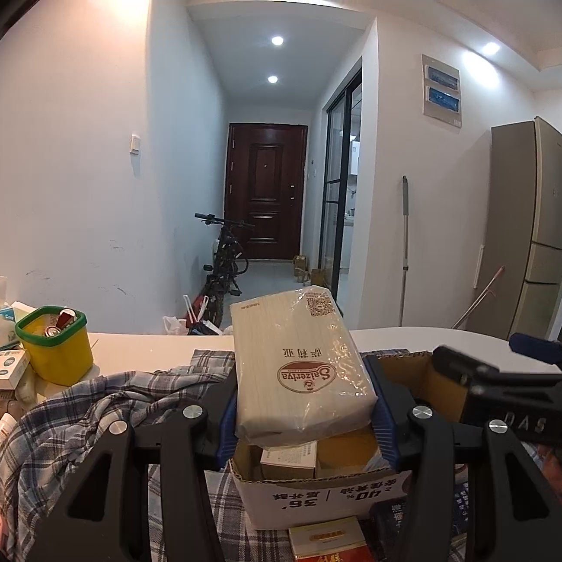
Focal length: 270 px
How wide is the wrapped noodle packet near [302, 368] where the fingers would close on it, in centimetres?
Best guess: 4.9 cm.
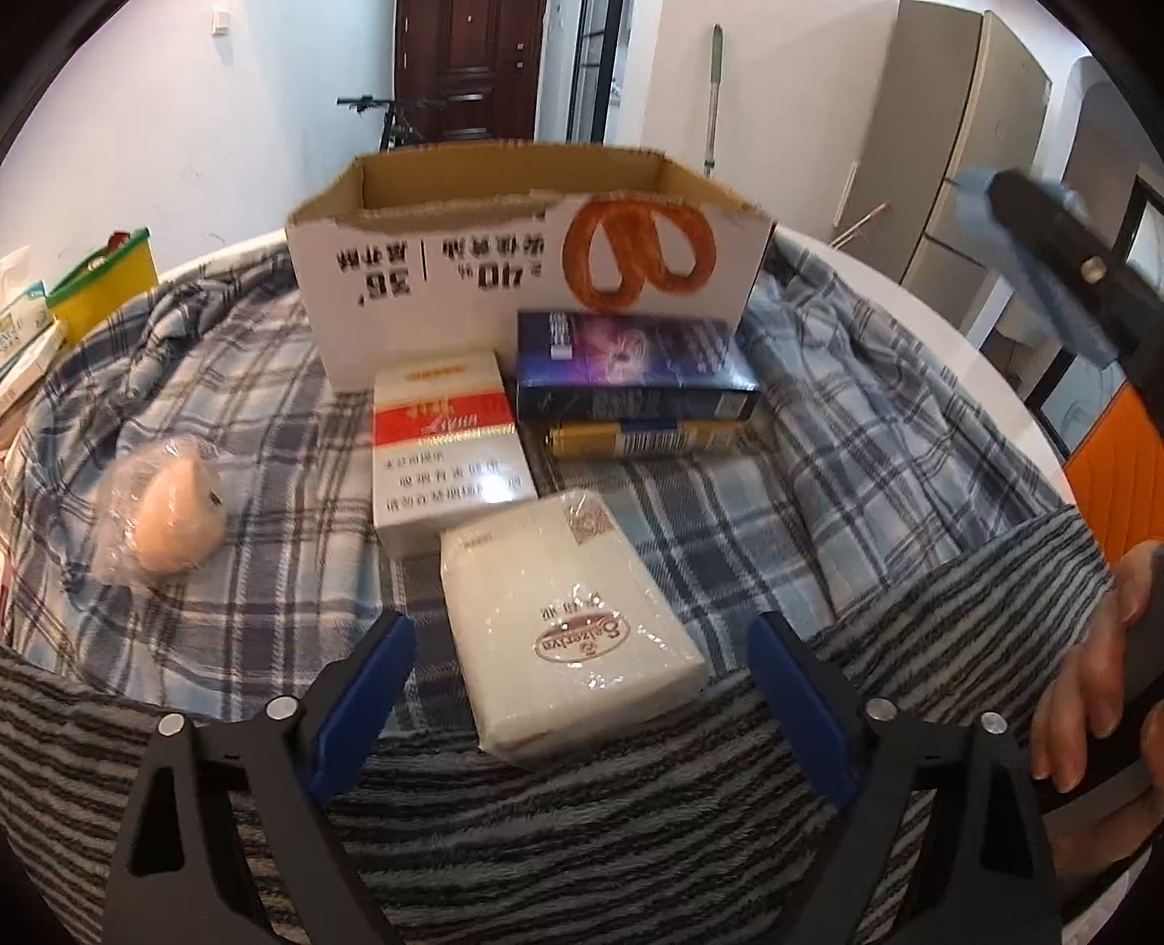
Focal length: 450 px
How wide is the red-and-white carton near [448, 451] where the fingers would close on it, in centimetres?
Best guess: 5.5 cm.
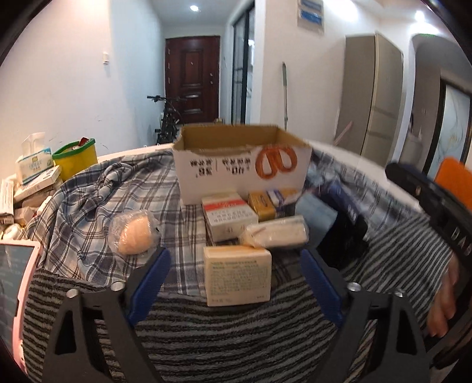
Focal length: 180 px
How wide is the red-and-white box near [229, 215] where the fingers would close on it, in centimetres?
Best guess: 5.7 cm.
